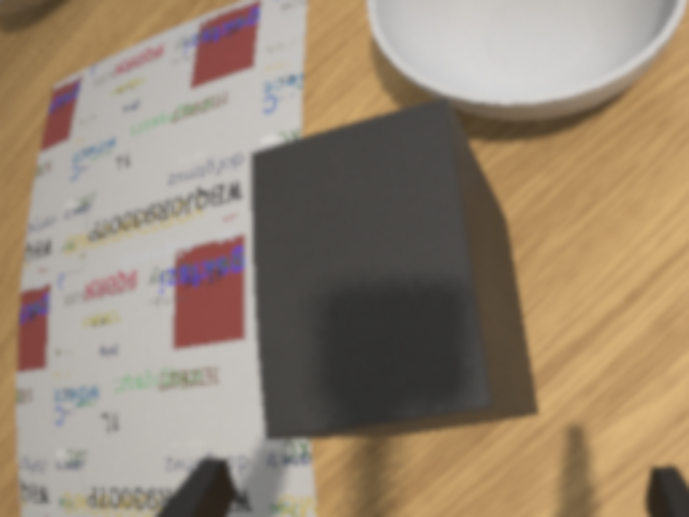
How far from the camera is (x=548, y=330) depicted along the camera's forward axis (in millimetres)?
221

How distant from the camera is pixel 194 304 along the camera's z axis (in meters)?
0.293

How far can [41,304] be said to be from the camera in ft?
1.134

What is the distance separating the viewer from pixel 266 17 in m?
0.329

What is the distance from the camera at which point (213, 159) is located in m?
0.313

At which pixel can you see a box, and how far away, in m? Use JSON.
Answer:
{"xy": [384, 282], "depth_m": 0.145}

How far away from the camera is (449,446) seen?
0.225 meters
